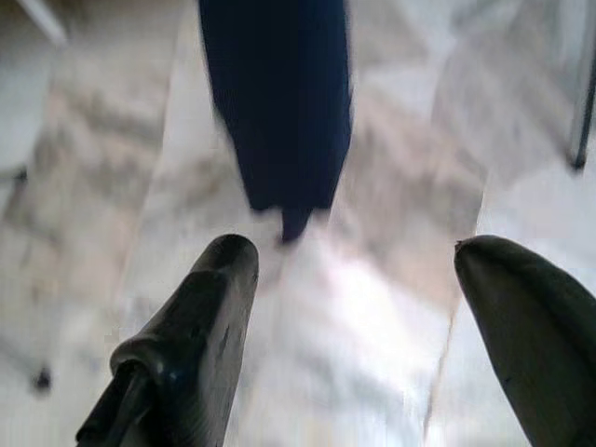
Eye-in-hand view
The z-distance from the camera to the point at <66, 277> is 75.3 centimeters.
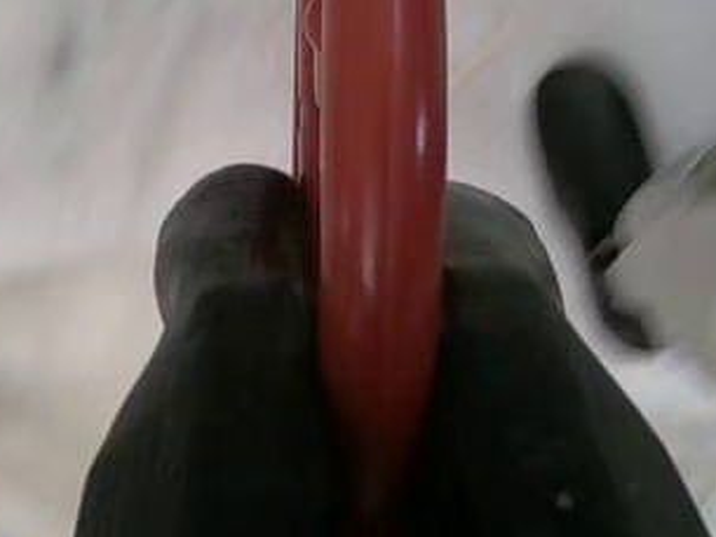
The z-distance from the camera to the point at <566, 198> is 62.7 centimeters.
